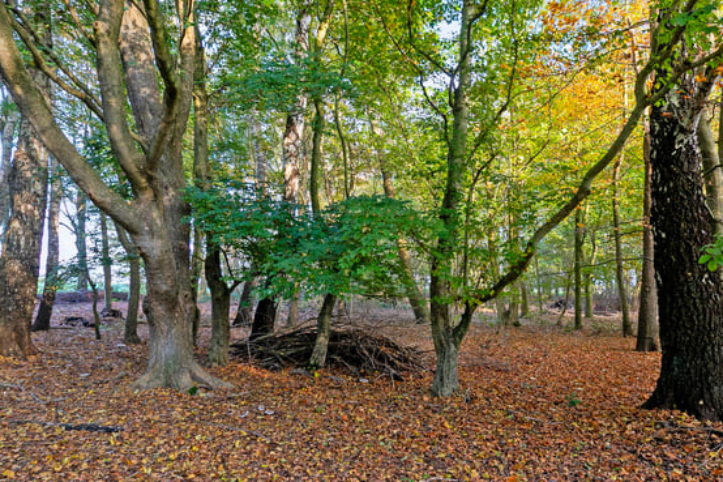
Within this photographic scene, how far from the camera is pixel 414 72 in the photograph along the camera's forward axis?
240 inches

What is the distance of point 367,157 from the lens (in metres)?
12.5

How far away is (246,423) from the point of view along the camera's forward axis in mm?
4346

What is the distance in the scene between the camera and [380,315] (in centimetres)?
1502

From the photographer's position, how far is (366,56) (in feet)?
22.5

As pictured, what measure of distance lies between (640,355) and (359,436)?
658cm

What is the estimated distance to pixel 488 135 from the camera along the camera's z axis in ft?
18.8

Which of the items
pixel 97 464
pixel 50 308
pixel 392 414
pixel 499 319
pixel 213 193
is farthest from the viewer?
pixel 499 319

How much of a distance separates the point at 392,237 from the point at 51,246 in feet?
38.5

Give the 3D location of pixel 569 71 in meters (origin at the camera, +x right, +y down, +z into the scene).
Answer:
(3.65, -2.94, 6.78)

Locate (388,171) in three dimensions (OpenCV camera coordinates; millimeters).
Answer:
(854, -2079, 11962)

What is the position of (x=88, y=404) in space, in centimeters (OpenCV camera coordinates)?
(-324, 196, 471)

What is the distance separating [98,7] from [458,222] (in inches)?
196

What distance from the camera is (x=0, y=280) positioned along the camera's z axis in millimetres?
6880

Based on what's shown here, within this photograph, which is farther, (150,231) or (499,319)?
(499,319)

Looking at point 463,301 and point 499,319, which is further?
point 499,319

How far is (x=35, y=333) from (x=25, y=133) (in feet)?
15.9

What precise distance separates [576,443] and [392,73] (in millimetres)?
6408

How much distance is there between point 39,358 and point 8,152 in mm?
5868

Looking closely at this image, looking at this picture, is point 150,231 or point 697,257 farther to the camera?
point 150,231

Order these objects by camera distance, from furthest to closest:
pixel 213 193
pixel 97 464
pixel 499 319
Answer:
pixel 499 319, pixel 213 193, pixel 97 464

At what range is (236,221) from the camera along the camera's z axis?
5150 mm

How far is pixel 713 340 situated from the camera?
12.0 ft
